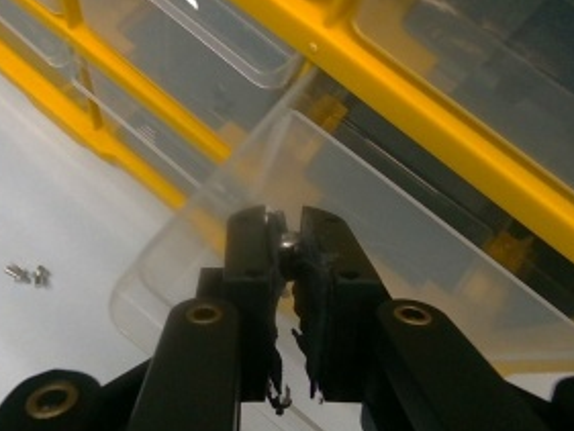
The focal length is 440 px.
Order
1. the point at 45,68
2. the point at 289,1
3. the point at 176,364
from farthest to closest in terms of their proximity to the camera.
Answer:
the point at 45,68, the point at 289,1, the point at 176,364

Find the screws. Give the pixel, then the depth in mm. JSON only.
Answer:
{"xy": [27, 276], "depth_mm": 277}

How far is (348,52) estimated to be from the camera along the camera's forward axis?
125 millimetres

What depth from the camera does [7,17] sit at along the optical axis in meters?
0.23

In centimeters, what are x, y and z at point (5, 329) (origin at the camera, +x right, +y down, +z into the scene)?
(-18.0, 7.3, 26.3)

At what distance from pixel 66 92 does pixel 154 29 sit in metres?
0.15

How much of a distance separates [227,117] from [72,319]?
0.588 ft

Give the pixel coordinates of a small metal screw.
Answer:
(287,242)

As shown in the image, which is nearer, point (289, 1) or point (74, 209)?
point (289, 1)

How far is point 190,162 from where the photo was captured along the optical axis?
225 millimetres

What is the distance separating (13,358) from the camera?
25.9cm

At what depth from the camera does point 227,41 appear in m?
0.14

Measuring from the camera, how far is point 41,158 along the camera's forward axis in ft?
1.00

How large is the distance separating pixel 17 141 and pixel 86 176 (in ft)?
0.19

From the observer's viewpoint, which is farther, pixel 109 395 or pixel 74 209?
pixel 74 209

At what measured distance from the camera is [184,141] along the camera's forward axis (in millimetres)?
221

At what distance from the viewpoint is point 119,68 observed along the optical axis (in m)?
0.21

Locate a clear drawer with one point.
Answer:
(429, 286)

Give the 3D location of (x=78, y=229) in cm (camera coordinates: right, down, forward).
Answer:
(-14.6, 1.0, 29.6)

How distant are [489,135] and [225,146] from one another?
0.399 ft
